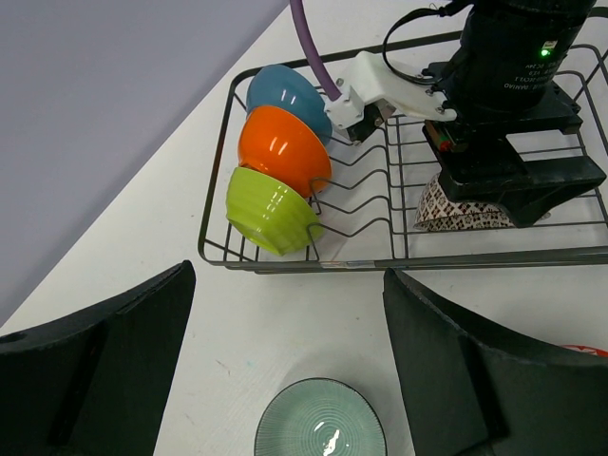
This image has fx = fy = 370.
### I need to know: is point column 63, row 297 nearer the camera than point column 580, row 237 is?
no

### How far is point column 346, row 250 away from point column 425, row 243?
3.5 inches

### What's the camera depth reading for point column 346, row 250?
17.1 inches

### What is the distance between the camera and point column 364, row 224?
17.4 inches

